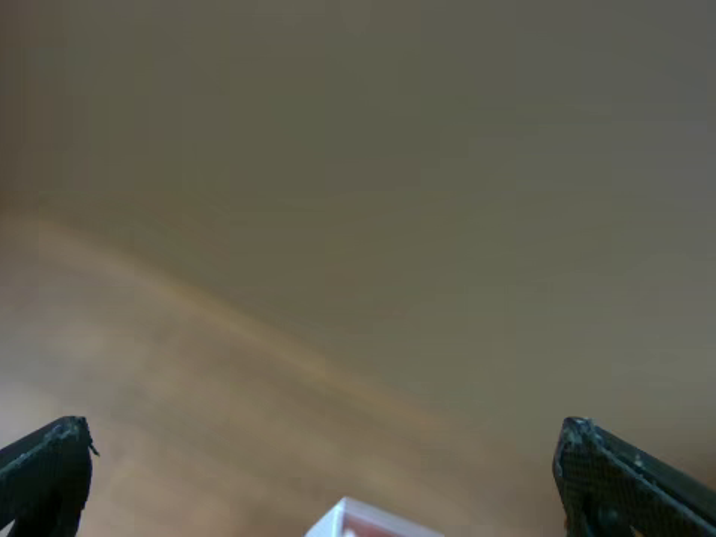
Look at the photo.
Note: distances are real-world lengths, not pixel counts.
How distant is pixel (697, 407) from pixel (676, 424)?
4.2 centimetres
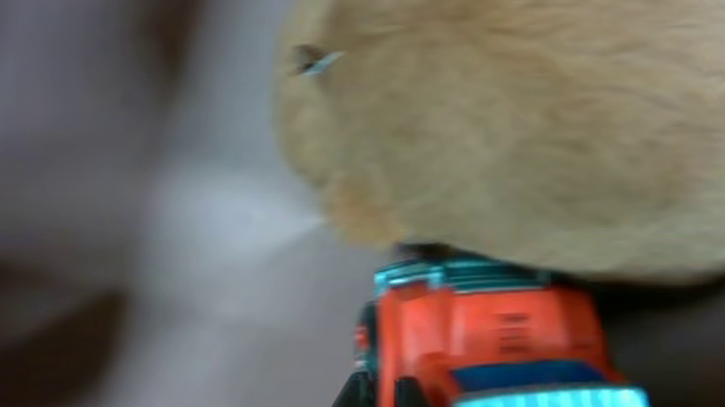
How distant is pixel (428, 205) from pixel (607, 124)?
2.9 centimetres
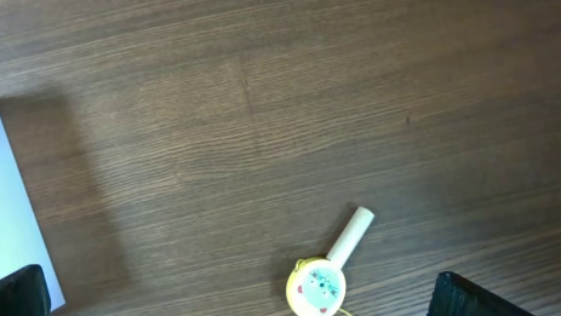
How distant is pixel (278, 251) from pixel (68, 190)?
18.5 centimetres
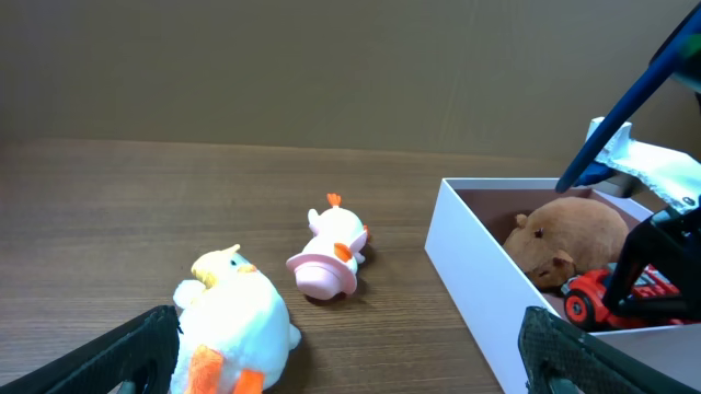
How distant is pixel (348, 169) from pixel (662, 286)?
39.6 centimetres
